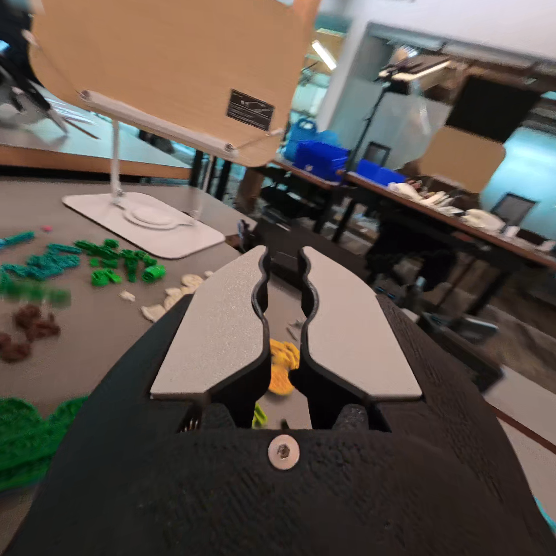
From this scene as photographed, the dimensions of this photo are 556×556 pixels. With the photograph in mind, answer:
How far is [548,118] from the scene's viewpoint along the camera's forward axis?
2.71m

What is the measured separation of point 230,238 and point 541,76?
4.01 meters

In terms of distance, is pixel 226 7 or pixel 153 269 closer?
pixel 153 269

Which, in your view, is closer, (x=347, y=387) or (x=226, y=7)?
(x=347, y=387)

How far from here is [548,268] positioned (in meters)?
1.31

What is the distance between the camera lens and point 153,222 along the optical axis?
1.488 feet

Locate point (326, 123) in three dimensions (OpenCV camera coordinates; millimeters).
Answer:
(669, -2137, 3589)

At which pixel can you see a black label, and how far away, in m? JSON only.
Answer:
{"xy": [250, 109], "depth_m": 0.407}

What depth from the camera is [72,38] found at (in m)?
0.34

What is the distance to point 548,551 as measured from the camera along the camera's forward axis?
4.3cm

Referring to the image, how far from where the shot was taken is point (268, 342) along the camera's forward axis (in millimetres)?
78

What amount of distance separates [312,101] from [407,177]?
262.5cm

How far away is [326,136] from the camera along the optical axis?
6.547ft

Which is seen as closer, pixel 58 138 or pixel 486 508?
pixel 486 508

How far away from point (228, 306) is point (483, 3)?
166.67 inches

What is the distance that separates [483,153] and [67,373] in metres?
1.64

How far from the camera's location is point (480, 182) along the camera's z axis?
1258mm

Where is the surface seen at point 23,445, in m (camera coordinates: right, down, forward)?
(-0.143, 0.094, 0.160)
